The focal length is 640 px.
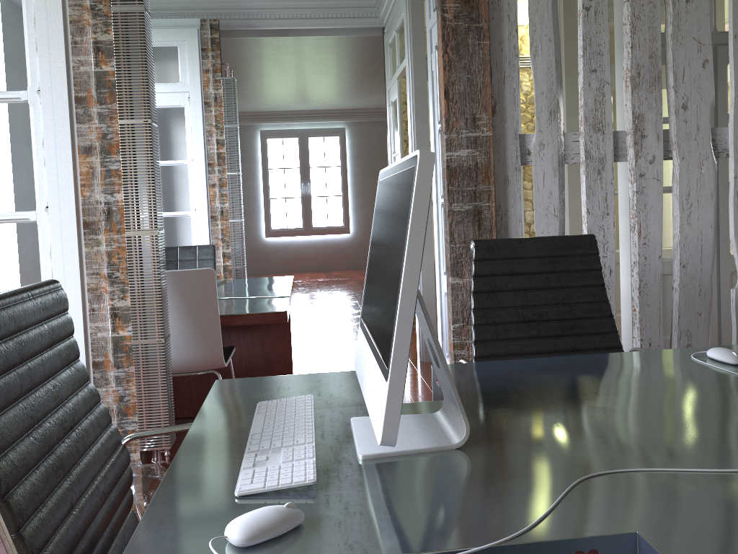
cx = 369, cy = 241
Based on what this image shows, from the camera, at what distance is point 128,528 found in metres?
1.34

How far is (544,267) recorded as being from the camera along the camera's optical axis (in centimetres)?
207

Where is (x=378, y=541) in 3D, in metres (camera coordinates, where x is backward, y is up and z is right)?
(-0.78, -0.37, 0.01)

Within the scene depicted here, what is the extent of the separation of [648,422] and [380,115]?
11179mm

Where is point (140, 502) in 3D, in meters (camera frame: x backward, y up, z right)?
(-2.08, -0.85, -0.75)

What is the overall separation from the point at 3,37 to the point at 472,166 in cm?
175

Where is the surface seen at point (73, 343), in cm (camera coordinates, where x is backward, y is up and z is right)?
(-131, -21, -61)

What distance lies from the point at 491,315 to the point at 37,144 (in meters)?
1.70

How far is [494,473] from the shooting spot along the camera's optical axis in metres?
0.96

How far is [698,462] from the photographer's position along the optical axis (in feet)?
3.18

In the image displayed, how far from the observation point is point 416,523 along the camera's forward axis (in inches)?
32.2

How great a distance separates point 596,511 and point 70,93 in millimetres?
2194

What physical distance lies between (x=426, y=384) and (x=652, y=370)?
8.81ft

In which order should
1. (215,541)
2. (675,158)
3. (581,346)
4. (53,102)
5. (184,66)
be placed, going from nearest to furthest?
1. (215,541)
2. (581,346)
3. (53,102)
4. (675,158)
5. (184,66)

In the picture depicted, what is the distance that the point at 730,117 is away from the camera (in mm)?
2484

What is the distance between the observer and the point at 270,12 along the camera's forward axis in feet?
18.5

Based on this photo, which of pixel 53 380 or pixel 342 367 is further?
pixel 342 367

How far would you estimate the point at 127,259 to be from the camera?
2.30 metres

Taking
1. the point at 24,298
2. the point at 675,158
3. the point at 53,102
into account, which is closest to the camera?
the point at 24,298

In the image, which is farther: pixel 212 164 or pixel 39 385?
pixel 212 164

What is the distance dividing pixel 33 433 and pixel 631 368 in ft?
4.13

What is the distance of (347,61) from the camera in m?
8.04

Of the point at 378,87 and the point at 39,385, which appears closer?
the point at 39,385
